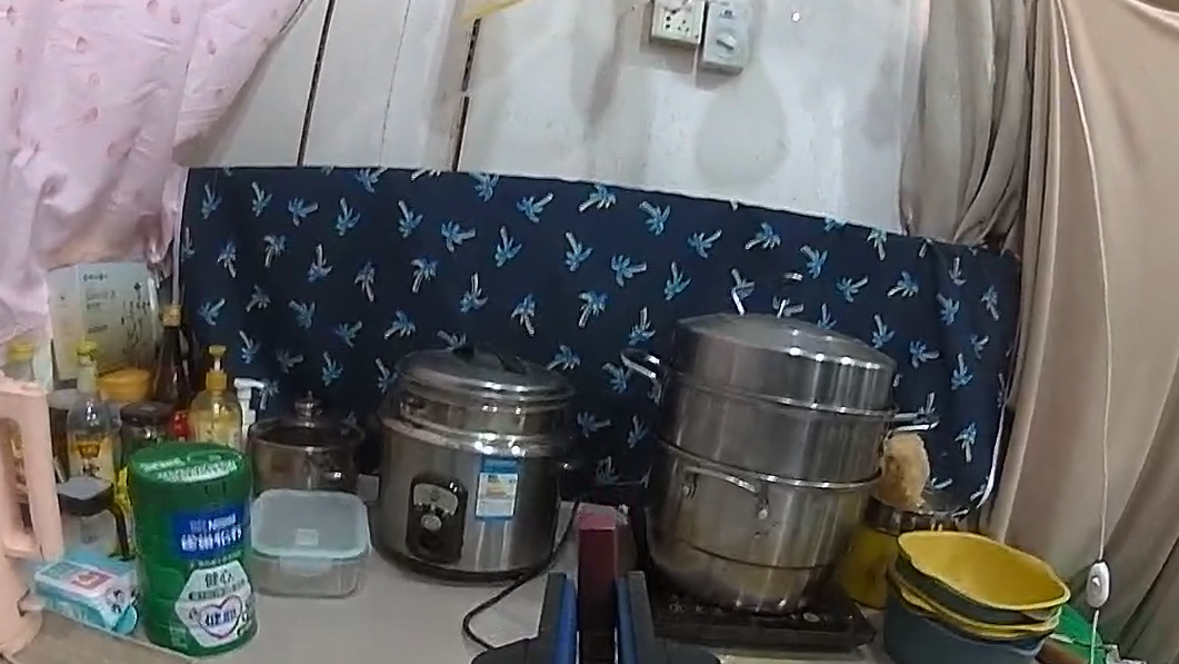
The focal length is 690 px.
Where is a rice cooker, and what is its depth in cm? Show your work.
Location: (471, 469)
Edge pixels: (380, 460), (561, 471)
Apparent size = √((561 - 380)² + (471 - 460)²) = 181 px
Physical size ≈ 22.3 cm
Depth = focal length · physical size / apparent size = 690 · 22.3 / 181 = 85.0 cm
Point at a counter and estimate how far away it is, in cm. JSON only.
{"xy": [371, 647], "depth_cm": 64.4}
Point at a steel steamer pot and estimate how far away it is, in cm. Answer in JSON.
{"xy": [766, 458], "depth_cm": 70.9}
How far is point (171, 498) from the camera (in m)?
0.513
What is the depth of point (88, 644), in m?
0.470
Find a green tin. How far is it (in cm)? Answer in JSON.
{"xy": [193, 547], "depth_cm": 52.9}
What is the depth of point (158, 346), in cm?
94.1
